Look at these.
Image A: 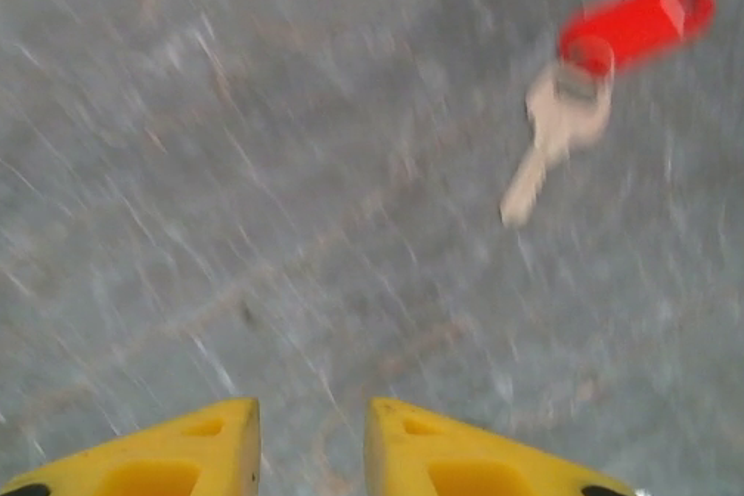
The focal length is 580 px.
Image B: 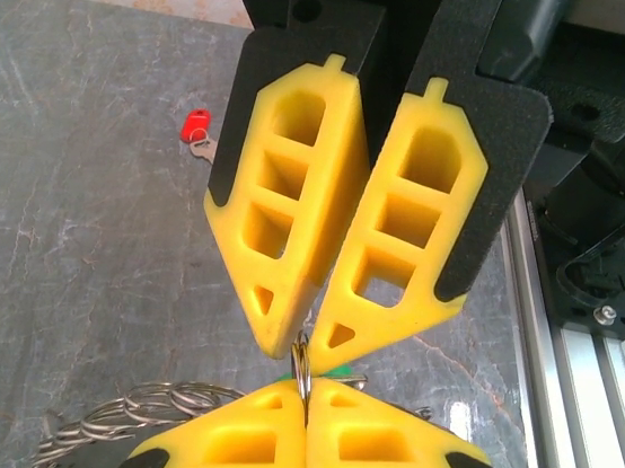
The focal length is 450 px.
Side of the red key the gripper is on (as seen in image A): left
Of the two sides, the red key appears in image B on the left.
